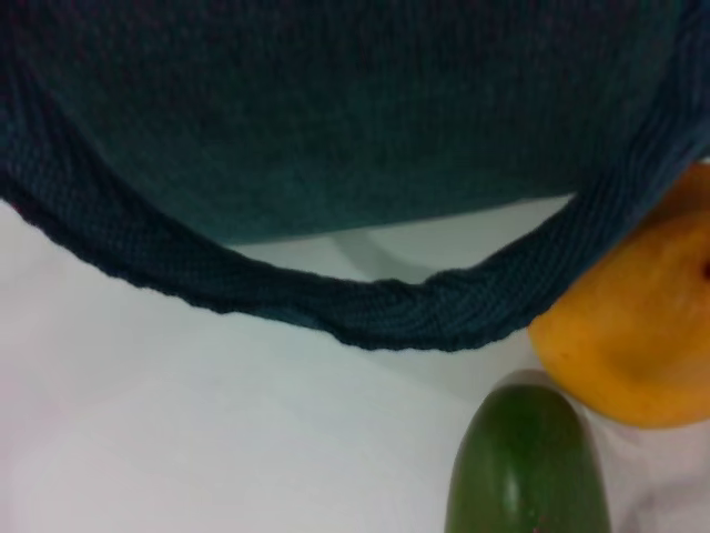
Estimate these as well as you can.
pixel x=242, y=384 distance from lens: 247 mm
pixel x=69, y=444 distance from lens: 249 mm
pixel x=140, y=328 distance from lens: 256 mm
pixel x=320, y=355 distance from lens: 247 mm
pixel x=359, y=464 distance from lens: 237 mm
pixel x=57, y=445 distance from lens: 249 mm
pixel x=662, y=435 camera range: 226 mm
est. distance pixel x=662, y=435 to pixel x=57, y=445: 214 mm
